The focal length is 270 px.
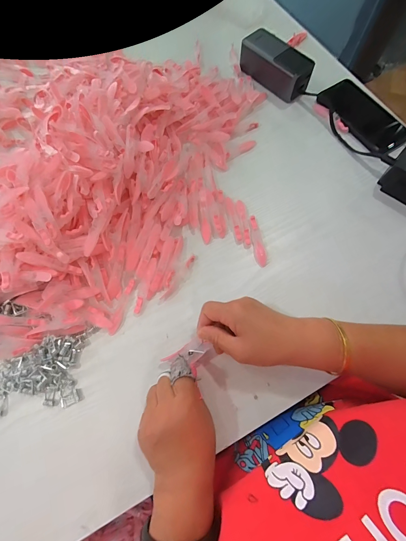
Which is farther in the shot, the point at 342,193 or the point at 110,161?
the point at 342,193

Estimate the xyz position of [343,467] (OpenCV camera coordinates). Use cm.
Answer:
(11.3, 15.8, 21.7)

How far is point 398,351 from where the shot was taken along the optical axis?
0.262 m

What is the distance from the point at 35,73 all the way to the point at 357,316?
0.700 metres

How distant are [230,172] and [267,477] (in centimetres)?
39.3

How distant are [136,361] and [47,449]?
0.139m

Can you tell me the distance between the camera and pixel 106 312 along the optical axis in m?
0.360

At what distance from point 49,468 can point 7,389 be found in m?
0.106

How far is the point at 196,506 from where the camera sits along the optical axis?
249mm

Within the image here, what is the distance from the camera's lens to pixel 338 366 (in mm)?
272

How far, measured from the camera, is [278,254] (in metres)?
0.388

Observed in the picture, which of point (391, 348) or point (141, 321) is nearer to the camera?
point (391, 348)

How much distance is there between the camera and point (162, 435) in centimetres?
26.1

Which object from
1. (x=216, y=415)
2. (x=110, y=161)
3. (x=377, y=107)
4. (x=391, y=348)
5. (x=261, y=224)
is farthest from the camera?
(x=377, y=107)

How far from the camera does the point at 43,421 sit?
12.77 inches

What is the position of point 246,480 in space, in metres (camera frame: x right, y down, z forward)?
(0.041, 0.200, 0.258)

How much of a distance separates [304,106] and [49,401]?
0.598 metres

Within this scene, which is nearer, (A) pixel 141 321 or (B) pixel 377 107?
(A) pixel 141 321

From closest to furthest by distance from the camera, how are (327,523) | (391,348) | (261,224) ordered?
(327,523) < (391,348) < (261,224)

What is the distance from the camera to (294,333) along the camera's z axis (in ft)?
0.900

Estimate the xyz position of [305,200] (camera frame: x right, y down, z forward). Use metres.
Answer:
(0.160, -0.109, 0.421)

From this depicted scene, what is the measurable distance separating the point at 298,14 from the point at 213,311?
82.61 inches

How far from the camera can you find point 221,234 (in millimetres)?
399
